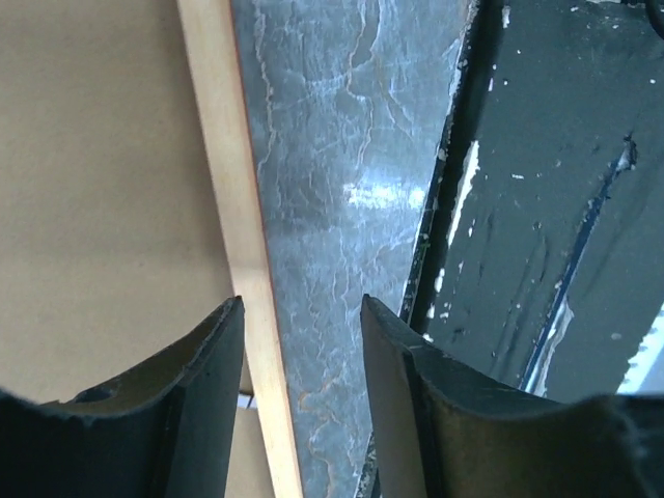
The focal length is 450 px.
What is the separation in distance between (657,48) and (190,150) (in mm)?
168

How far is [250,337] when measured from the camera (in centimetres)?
18.3

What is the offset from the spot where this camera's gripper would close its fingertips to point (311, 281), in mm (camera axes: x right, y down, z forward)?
(1, -5, 44)

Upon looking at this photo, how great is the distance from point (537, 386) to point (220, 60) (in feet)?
0.697

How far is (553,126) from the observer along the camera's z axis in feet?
0.566

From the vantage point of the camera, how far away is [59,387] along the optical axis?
0.200m

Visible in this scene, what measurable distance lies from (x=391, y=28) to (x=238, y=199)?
7.8cm

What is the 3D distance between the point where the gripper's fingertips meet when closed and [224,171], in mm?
52

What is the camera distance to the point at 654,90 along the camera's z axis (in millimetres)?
169

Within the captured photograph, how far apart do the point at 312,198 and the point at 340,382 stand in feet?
0.322

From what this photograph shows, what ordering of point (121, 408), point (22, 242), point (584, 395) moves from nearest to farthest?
point (121, 408) < point (22, 242) < point (584, 395)

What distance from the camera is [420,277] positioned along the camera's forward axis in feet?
0.655

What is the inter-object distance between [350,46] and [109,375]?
172mm

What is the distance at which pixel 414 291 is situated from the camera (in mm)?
203

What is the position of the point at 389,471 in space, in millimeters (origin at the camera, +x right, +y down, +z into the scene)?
(13, 52, 105)

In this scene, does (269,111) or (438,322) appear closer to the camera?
(269,111)

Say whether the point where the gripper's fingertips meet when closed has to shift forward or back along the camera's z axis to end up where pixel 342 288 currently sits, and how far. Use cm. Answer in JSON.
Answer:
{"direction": "forward", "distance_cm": 4.9}

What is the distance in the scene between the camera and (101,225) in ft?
0.550

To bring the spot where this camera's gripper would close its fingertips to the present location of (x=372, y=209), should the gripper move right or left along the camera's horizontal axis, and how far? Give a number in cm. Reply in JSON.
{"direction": "right", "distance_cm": 2.6}

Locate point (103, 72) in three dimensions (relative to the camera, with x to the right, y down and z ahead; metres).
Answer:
(-0.076, -0.059, 0.145)

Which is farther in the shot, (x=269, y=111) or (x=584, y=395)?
(x=584, y=395)

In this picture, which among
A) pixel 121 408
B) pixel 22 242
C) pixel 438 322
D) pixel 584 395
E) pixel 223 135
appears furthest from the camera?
pixel 584 395

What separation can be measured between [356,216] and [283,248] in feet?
0.106

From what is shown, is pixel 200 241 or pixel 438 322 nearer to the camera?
pixel 200 241

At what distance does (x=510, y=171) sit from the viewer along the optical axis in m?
0.180

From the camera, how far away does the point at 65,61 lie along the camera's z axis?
0.466 ft

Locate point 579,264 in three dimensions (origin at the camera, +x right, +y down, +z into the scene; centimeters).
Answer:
(10.9, 0.7, 20.3)
